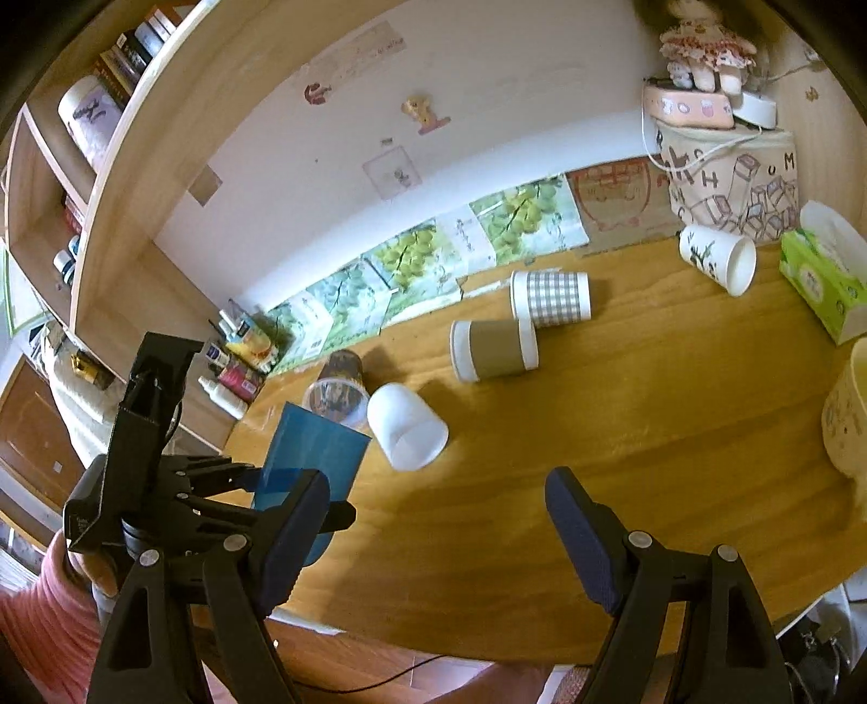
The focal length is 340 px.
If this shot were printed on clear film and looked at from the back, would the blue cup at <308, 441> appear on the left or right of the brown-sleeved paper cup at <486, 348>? Right
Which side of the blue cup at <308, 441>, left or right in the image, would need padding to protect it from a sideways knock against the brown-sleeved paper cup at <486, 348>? Right
